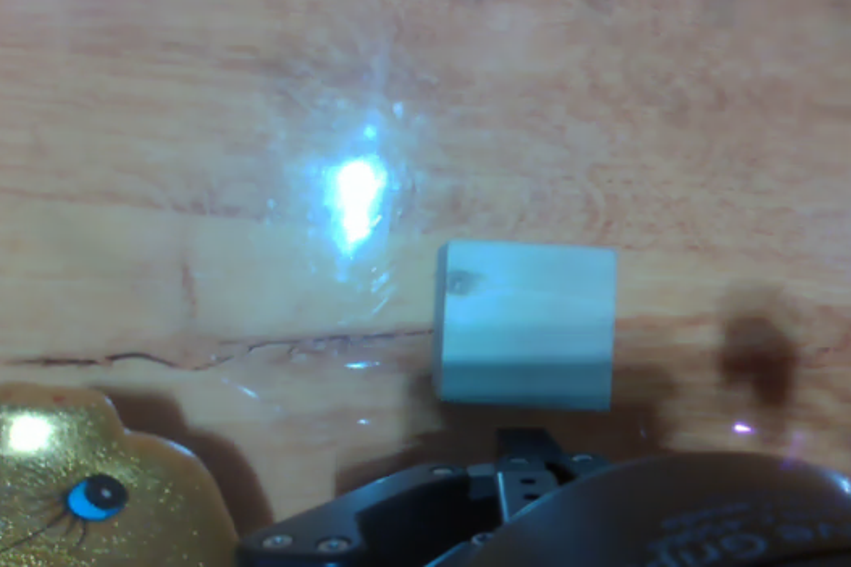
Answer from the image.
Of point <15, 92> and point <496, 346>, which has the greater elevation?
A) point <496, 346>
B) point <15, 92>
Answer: A
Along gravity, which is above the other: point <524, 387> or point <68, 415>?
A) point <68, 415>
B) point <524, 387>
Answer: A
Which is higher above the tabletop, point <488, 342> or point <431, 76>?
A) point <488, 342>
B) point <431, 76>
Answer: A
